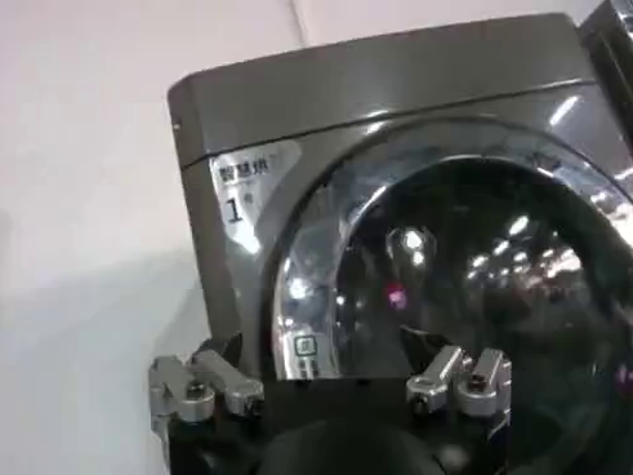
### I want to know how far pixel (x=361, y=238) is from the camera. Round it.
54 centimetres

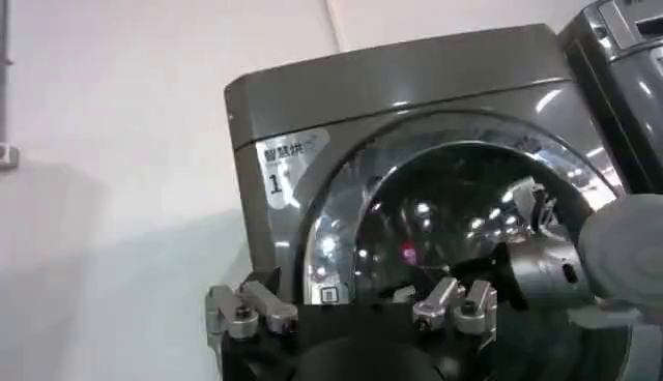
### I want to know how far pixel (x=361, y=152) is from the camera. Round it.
55 centimetres

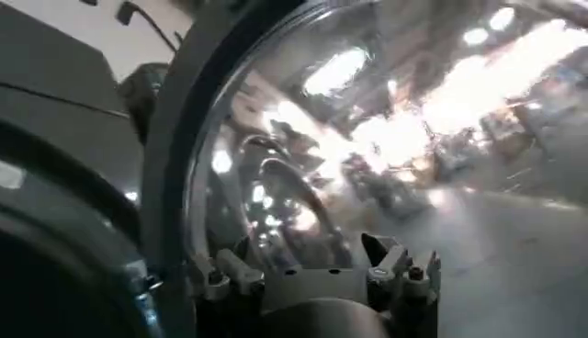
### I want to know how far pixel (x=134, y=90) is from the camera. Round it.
64 centimetres

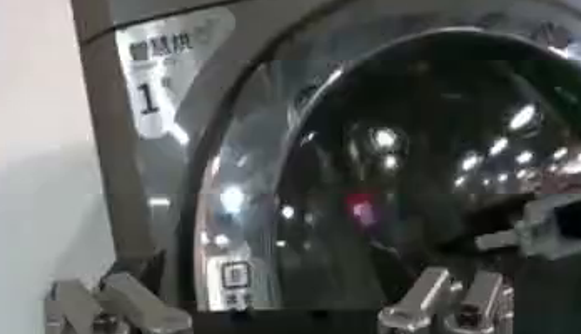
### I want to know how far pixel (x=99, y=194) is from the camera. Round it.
128 centimetres

